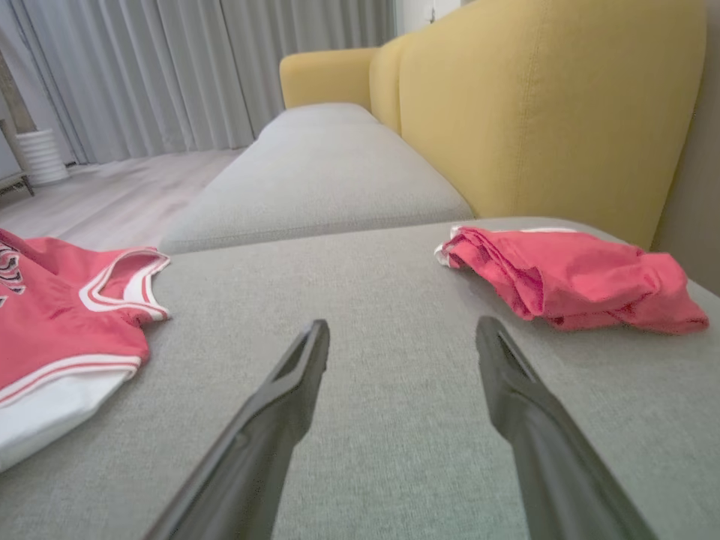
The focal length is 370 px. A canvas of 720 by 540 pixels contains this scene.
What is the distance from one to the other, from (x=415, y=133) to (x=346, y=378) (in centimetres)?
114.2

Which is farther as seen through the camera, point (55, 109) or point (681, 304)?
point (55, 109)

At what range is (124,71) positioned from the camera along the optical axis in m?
3.27

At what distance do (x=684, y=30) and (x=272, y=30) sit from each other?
338.8 centimetres

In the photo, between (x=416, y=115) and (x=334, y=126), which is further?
(x=334, y=126)

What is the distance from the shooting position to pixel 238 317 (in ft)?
0.96

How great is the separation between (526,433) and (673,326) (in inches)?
9.70

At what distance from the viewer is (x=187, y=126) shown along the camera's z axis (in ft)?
11.45

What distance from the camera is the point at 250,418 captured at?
0.07 m

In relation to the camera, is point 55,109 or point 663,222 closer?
point 663,222

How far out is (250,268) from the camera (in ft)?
1.25

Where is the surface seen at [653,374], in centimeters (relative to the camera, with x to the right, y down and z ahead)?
(18.4, 6.5, 20.8)

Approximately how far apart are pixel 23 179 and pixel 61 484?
3211 millimetres

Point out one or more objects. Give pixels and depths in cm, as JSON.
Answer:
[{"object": "yellow backrest", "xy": [539, 98], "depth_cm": 51.6}]

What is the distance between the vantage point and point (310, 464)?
0.18 meters

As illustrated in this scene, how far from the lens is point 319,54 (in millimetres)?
2601

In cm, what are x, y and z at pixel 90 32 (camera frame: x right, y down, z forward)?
(-211.3, -186.4, 315.8)

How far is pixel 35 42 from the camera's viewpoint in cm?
314.1
